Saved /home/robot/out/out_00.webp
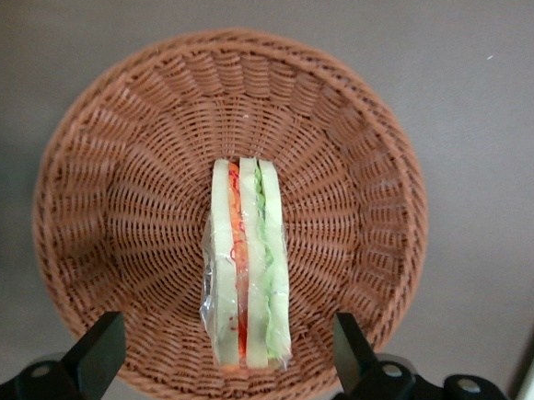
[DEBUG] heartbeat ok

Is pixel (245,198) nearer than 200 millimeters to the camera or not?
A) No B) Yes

A)

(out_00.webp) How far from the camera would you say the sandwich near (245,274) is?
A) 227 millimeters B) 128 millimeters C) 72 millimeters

A)

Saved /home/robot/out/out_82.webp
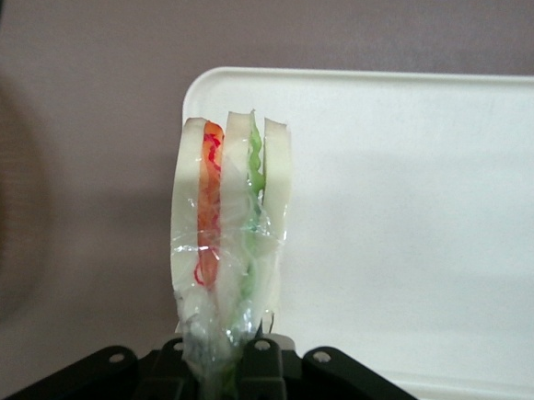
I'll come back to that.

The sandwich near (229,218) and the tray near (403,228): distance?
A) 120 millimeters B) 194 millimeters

B)

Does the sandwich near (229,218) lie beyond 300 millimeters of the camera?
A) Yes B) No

B)

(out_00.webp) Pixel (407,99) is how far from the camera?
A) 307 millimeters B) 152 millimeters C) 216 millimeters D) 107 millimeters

A)

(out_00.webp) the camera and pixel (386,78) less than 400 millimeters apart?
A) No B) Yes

B)

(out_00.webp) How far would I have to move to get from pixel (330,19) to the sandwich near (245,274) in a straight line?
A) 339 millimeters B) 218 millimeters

B)

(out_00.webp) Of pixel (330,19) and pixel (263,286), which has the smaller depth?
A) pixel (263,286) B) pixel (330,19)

A)

